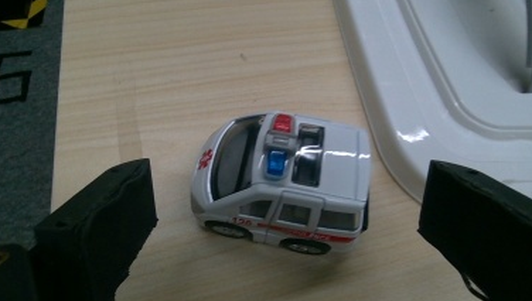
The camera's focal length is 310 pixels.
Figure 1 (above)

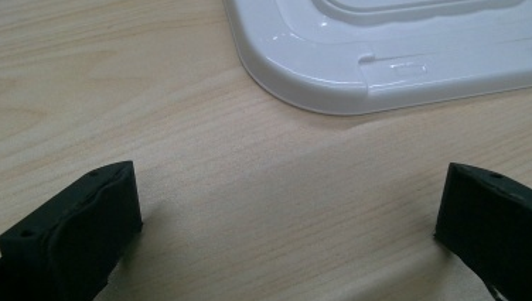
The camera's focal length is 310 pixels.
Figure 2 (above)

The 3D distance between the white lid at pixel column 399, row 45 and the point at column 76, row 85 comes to 13 centimeters.
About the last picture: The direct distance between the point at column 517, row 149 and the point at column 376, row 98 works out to 5 centimeters.
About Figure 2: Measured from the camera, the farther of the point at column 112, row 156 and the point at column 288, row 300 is the point at column 112, row 156.
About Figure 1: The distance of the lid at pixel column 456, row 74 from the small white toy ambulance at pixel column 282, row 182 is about 12 centimeters.
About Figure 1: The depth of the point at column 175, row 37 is 17 centimeters.
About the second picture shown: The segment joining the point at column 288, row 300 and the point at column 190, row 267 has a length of 3 centimeters.
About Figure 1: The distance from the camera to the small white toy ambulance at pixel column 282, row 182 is 9 centimeters.
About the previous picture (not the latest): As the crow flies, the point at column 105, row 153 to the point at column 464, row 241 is 13 centimeters.
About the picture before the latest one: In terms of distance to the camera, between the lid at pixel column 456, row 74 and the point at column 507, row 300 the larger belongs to the lid at pixel column 456, row 74.
